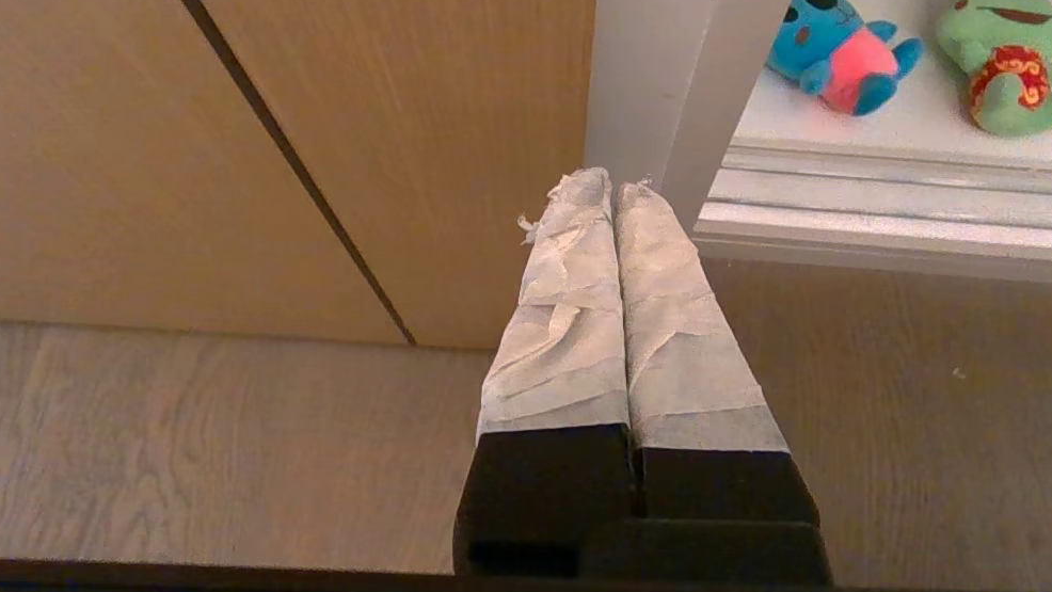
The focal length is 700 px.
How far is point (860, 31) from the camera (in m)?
0.690
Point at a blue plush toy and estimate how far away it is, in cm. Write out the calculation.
Location: (830, 51)
Endpoints: (819, 95), (860, 19)
Apparent span = √((860 - 819)² + (95 - 19)²) = 86 px
Physical span ≈ 8.9 cm
Distance = focal length × physical span / apparent span = 700 × 8.9 / 86 = 72.4 cm
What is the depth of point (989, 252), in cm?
69.4
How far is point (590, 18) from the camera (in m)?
0.256
